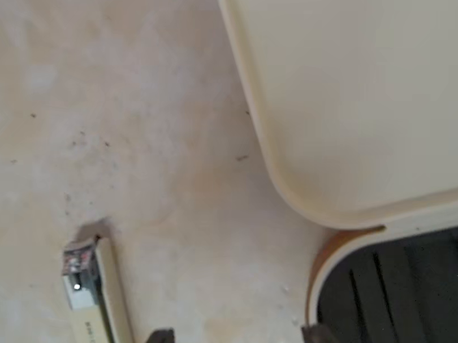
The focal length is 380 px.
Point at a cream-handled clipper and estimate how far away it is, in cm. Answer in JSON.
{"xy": [101, 330], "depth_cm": 16.0}
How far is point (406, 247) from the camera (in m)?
0.144
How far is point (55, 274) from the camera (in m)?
0.179
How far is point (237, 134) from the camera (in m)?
0.162
